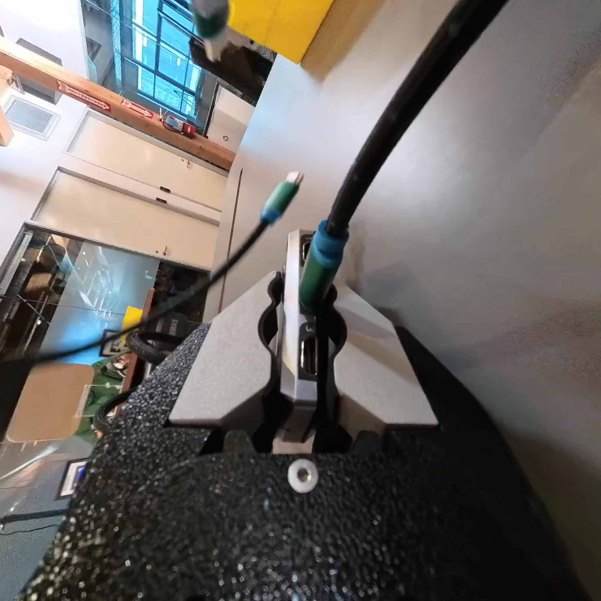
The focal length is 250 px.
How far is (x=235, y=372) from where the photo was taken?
76mm

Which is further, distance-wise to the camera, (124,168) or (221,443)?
(124,168)

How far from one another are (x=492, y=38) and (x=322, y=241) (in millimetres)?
120

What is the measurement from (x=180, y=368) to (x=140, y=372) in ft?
5.59

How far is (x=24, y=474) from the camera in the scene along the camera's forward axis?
2.57m

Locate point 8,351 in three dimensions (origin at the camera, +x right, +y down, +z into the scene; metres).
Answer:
(-3.162, 0.554, 2.732)

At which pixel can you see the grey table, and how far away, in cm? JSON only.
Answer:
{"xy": [471, 227], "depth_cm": 9.5}

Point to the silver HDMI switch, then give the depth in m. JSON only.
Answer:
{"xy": [292, 341], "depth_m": 0.094}

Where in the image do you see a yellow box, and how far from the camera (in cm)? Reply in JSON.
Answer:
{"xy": [286, 29], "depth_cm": 30.3}

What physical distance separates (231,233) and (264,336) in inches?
18.19

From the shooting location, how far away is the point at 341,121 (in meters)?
0.21

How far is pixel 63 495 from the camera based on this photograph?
1.77 metres

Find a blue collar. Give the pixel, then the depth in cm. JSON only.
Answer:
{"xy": [329, 243], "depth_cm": 7.7}

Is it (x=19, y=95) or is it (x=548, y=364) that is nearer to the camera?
(x=548, y=364)

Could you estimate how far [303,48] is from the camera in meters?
0.33

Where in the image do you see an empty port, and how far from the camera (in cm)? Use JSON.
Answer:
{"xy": [309, 357], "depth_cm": 9.0}

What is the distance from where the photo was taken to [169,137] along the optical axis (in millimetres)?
3068

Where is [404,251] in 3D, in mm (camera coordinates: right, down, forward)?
(50, -24, 121)

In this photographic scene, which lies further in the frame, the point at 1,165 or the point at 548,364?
the point at 1,165

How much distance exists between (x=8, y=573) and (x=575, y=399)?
431.8 centimetres

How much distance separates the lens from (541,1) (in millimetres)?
91

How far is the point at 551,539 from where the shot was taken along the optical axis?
0.202 ft
